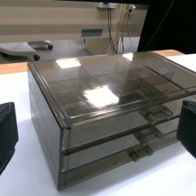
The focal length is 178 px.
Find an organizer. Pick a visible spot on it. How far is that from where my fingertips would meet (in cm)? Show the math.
Where the fingertips would meet: at (93, 109), depth: about 11.4 cm
Organizer: at (109, 118), depth: about 16.9 cm
Forward = object depth - fingertip depth = 16.9 - 11.4 = 5.5 cm
Right of the fingertips: about 2.0 cm
Down from the fingertips: about 1.2 cm
Total distance = sqrt(forward^2 + right^2 + down^2) = sqrt(5.5^2 + 2.0^2 + 1.2^2) = 6.0 cm
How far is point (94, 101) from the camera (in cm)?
18.2
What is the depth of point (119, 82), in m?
0.23
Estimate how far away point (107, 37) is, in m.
1.60
